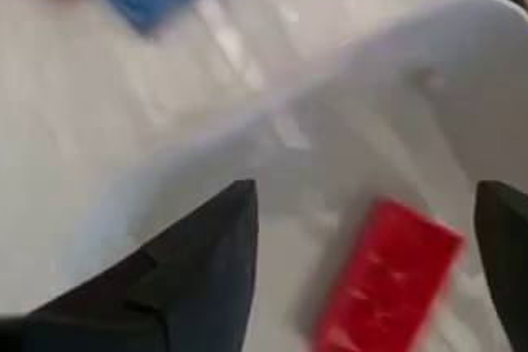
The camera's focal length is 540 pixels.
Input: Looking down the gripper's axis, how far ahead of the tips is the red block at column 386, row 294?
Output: 2.8 inches in the pointing direction.
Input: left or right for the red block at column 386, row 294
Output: Going by the photo, right.
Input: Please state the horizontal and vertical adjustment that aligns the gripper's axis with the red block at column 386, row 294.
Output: Move 0.7 inches to the right and 3.0 inches down.
